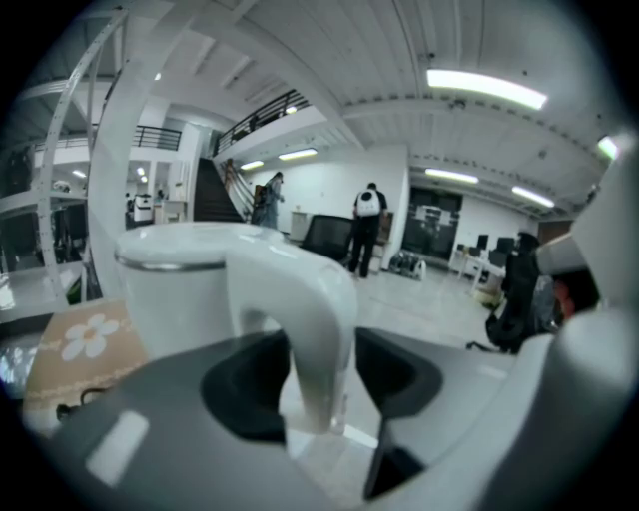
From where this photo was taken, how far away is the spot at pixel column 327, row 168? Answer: Somewhere near 352.4 centimeters.
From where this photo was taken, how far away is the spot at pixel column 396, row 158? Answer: Somewhere near 269.4 centimeters.
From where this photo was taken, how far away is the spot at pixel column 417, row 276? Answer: Somewhere near 292.0 centimeters.
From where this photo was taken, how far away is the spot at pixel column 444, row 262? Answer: Somewhere near 441.2 centimeters.
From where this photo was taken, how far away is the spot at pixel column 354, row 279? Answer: Somewhere near 253.3 centimeters.
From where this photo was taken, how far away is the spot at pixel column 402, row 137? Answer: Somewhere near 236.3 centimeters.
